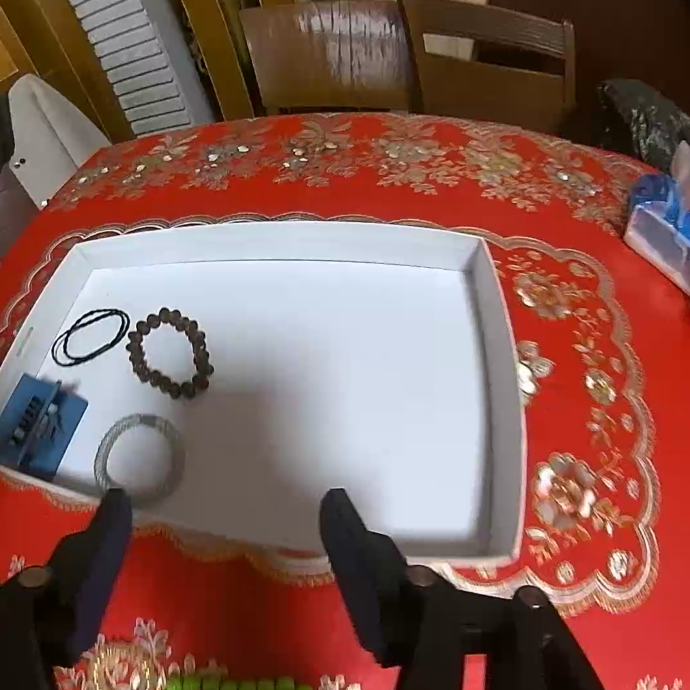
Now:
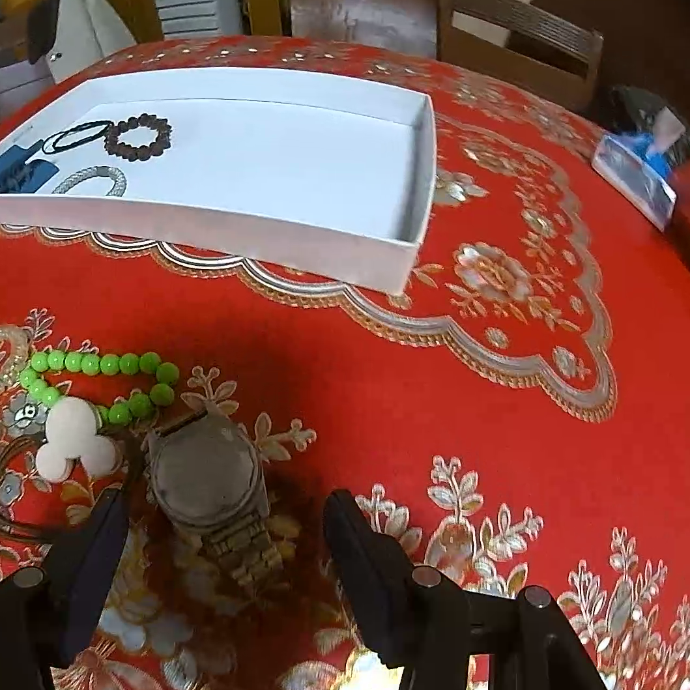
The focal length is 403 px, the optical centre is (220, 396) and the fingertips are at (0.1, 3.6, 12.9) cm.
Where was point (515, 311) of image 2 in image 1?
[581, 532]
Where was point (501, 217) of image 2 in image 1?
[568, 400]
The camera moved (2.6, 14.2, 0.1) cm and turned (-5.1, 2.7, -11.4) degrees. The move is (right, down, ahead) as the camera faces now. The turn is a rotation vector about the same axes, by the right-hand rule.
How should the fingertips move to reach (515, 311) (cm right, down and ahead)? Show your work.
Match in image 1: (581, 532)
Lens distortion: too large to triangulate
Estimated depth ≈ 16.0 cm
Right of the camera ≈ 14.9 cm
Down from the camera ≈ -4.3 cm
Offset = (right, down, depth) - fingertips = (14.9, -4.3, 16.0) - (0.1, 3.6, 12.9) = (14.8, -7.9, 3.1) cm
If I closed now, would that point be between the fingertips? no
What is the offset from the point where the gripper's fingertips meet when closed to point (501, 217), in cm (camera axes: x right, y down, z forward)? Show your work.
Match in image 1: (568, 400)
Lens distortion: too large to triangulate
Estimated depth ≈ 19.1 cm
Right of the camera ≈ 17.9 cm
Down from the camera ≈ -11.4 cm
Offset = (right, down, depth) - fingertips = (17.9, -11.4, 19.1) - (0.1, 3.6, 12.9) = (17.8, -15.0, 6.2) cm
If I closed now, would that point be between the fingertips? no
